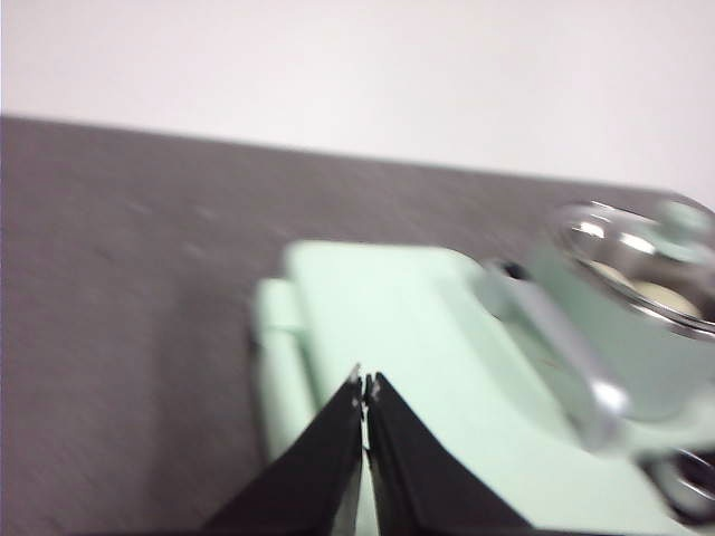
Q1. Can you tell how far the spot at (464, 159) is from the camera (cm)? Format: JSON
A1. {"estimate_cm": 85.2}

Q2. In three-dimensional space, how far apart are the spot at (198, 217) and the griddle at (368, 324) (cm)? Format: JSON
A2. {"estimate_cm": 29.3}

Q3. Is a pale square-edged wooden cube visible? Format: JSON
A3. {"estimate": false}

